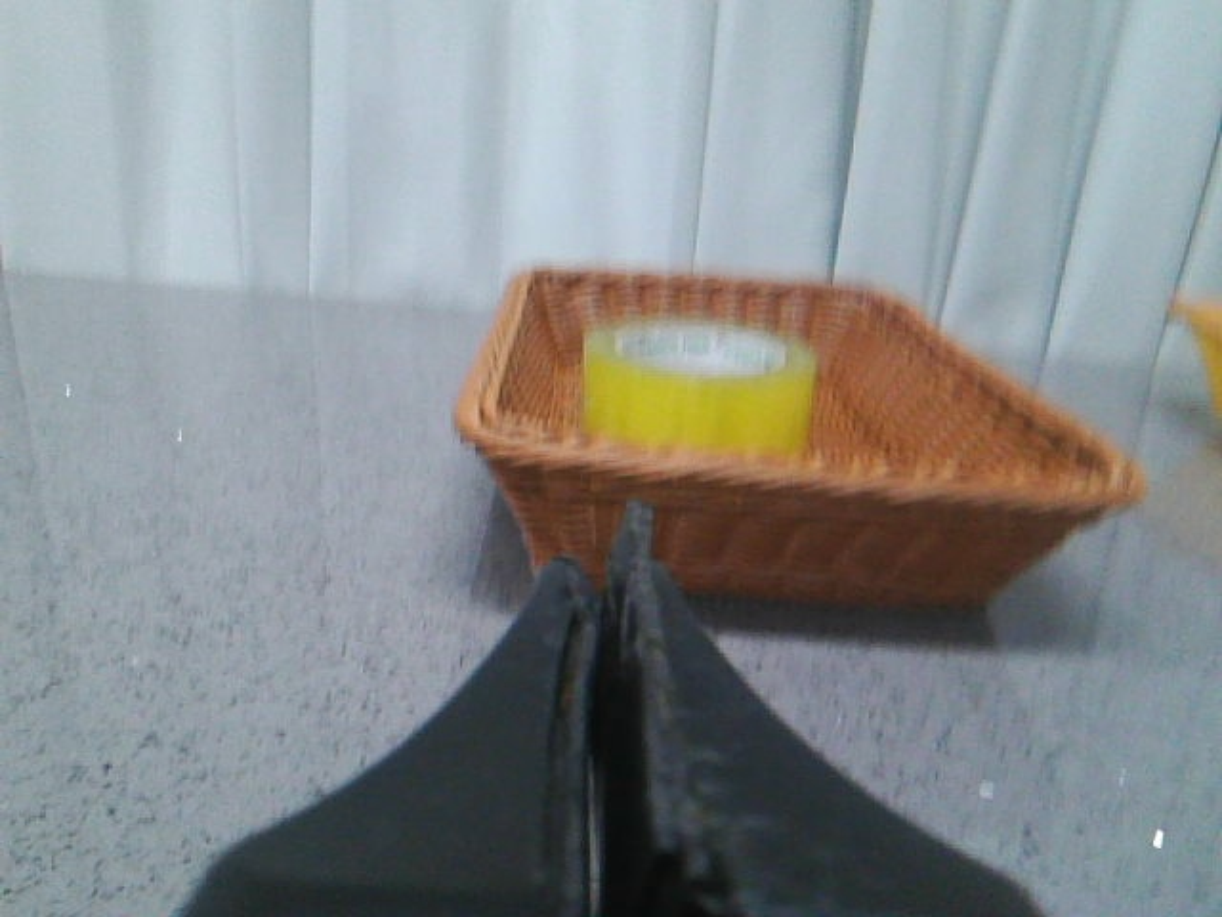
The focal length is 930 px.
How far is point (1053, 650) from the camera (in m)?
0.337
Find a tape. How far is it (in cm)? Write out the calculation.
Position in the image: (711, 386)
Endpoints: (586, 376), (812, 394)
Span in pixels = √((812 − 586)² + (394 − 376)²) = 227 px
Real span ≈ 10.3 cm
Distance = focal length × real span ÷ span in pixels = 930 × 10.3 ÷ 227 = 42.2 cm
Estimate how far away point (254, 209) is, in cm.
75.6
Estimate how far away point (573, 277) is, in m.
0.604
